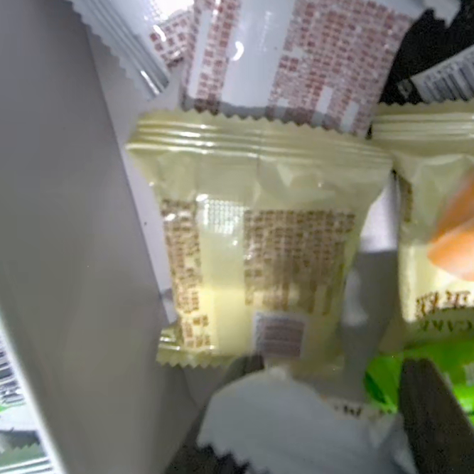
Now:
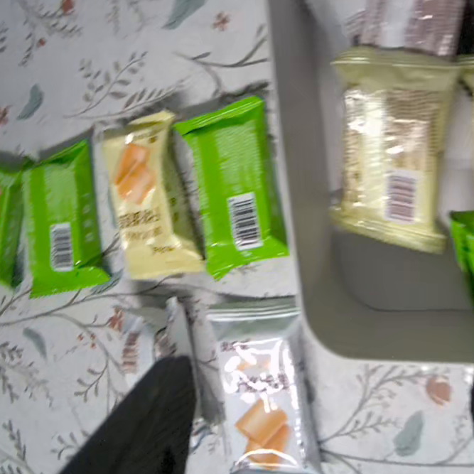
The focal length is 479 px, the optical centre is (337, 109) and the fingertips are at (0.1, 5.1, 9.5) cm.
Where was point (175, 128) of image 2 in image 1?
out of view
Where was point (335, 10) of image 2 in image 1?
[125, 7]
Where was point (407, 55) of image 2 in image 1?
[286, 129]
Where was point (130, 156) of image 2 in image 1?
out of view
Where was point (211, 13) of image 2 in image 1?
out of view
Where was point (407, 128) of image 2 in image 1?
[289, 257]
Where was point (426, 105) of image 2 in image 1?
[329, 233]
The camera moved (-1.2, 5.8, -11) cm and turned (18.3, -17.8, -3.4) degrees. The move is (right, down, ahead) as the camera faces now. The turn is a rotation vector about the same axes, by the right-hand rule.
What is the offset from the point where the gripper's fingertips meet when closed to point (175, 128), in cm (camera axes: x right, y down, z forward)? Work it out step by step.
Same point in image 1: out of view, so can't triangulate
Estimated depth ≈ 26.8 cm
Right of the camera = (x - centre x) × depth / focal length = (175 - 337) × 26.8 / 479 = -9.1 cm
Down from the camera = (y - centre y) × depth / focal length = (128 - 109) × 26.8 / 479 = 1.1 cm
From the fingertips = (right, down, depth) - fingertips = (-9.1, 1.1, 26.8) - (0.1, 5.1, 9.5) = (-9.2, -4.0, 17.3) cm
Between the fingers? no
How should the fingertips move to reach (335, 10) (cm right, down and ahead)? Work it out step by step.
Same point in image 1: (125, 7)
Lens distortion: small
With the camera's turn undone = (125, 7) rotated by (-18.3, 17.8, 3.4) degrees = (290, 158)
Parallax in y = 158 - 10 = 148 px
Pixels from centre = 158 - 109 = 49 px
Depth = (focal length × move down - pixels from centre × move ahead) / parallax = (479 × 5.8 - 49 × (-11)) / 148 = (2778.2 - (-539)) / 148 = 3317.2 / 148 = 22.4 cm
Right of the camera ≈ -0.1 cm
Down from the camera ≈ -4.3 cm
From the fingertips = (right, down, depth) - fingertips = (-0.1, -4.3, 22.4) - (0.1, 5.1, 9.5) = (-0.2, -9.4, 12.9) cm
Between the fingers? no
